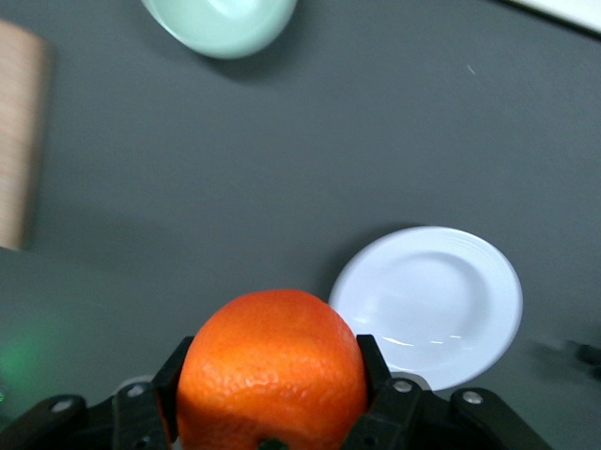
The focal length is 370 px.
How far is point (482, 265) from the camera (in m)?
0.413
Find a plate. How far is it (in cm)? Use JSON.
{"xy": [435, 292], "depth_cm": 44.4}
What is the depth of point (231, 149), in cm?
40.2
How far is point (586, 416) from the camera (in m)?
0.511
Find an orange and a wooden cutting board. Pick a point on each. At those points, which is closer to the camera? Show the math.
Orange: at (272, 370), depth ≈ 11.2 cm
Wooden cutting board: at (23, 51), depth ≈ 36.2 cm
Depths: 11.2 < 36.2
Answer: orange
